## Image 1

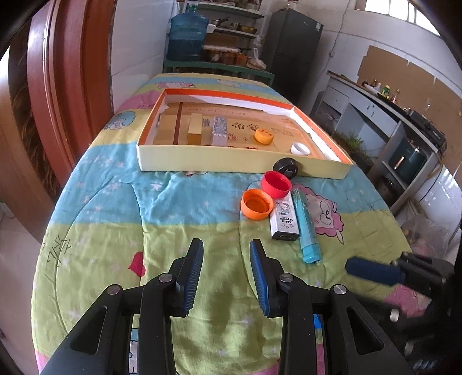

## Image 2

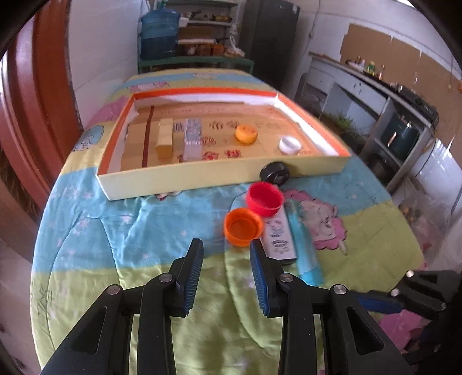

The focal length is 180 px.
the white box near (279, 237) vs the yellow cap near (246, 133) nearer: The white box.
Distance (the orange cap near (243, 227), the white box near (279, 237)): 3.0 centimeters.
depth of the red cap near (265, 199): 14.9 centimeters.
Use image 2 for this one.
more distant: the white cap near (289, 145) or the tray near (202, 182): The white cap.
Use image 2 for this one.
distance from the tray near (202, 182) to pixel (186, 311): 11.4 centimeters.
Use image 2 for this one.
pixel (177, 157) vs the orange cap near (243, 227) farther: Pixel (177, 157).
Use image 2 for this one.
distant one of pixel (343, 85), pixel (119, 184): Pixel (343, 85).
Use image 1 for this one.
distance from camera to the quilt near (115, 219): 13.2 centimeters.
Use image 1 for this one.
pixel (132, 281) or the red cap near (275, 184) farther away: The red cap near (275, 184).
